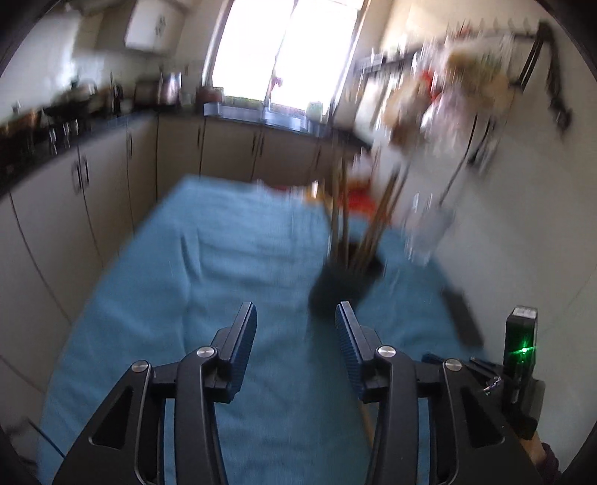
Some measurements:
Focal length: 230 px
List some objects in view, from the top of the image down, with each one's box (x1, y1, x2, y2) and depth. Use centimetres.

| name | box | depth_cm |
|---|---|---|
| white kitchen cabinet | [157, 115, 204, 198] | 126.4 |
| white kitchen cabinet | [127, 117, 157, 228] | 101.6 |
| white kitchen cabinet | [201, 119, 260, 182] | 133.7 |
| white kitchen cabinet | [253, 129, 317, 186] | 139.5 |
| clear plastic cup | [404, 193, 454, 266] | 50.5 |
| dark cylindrical holder | [309, 243, 384, 319] | 27.9 |

